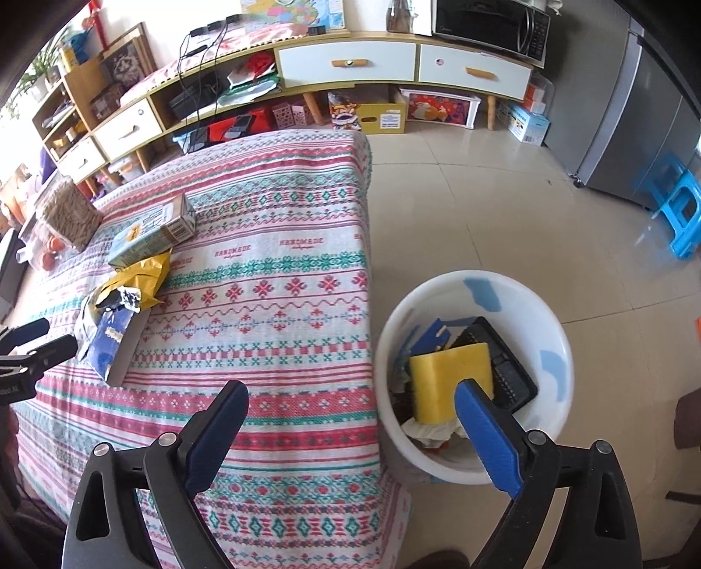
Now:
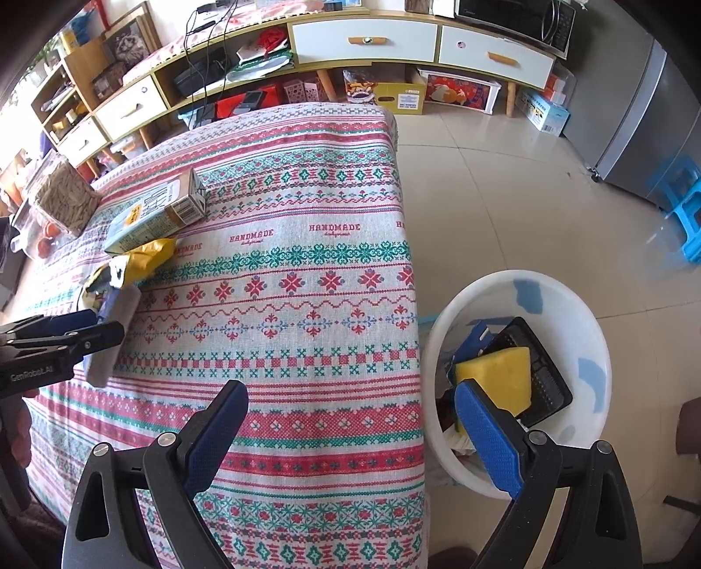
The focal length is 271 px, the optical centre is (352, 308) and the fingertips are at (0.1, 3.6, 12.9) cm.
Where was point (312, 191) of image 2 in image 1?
[283, 212]
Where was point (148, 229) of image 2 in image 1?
[147, 245]
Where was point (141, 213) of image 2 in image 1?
[140, 232]
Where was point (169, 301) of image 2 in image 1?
[164, 306]
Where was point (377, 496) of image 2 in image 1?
[333, 472]
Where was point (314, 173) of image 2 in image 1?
[286, 196]
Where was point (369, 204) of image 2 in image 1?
[332, 220]
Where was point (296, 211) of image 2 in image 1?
[270, 229]
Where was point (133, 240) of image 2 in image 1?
[134, 255]
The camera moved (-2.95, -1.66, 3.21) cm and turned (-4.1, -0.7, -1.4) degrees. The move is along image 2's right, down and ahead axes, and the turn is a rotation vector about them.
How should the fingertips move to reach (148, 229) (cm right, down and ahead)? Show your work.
In image 1: (147, 245)
Lens distortion: too large to triangulate
Depth by eye ≈ 19.4 cm
Right of the camera ≈ -19.2 cm
Down from the camera ≈ -7.4 cm
From the fingertips = (right, down, depth) − fingertips = (-19.2, -7.4, 19.4) − (0.1, 3.6, 12.9) = (-19.3, -11.0, 6.5) cm
Is that point where the fingertips would close? no
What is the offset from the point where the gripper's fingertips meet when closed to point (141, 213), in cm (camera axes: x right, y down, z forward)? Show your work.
In image 1: (140, 232)
Lens distortion: too large to triangulate
Depth by eye ≈ 19.1 cm
Right of the camera ≈ -20.5 cm
Down from the camera ≈ -9.2 cm
From the fingertips = (right, down, depth) − fingertips = (-20.5, -9.2, 19.1) − (0.1, 3.6, 12.9) = (-20.6, -12.8, 6.2) cm
Is that point where the fingertips would close? no
